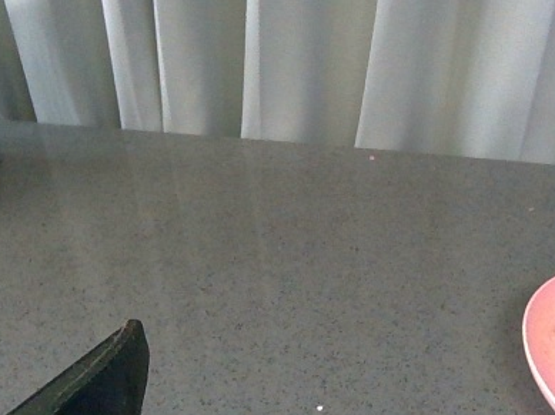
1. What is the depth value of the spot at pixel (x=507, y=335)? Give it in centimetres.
42.6 centimetres.
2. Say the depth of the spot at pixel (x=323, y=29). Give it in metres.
0.676 metres.
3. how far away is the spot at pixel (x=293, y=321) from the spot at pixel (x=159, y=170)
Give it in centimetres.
32.4 centimetres.
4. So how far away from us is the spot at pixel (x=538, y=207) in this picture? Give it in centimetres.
59.3 centimetres.
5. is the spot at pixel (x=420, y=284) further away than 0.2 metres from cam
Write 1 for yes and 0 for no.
1
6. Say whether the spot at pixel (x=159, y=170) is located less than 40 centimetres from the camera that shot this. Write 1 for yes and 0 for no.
0
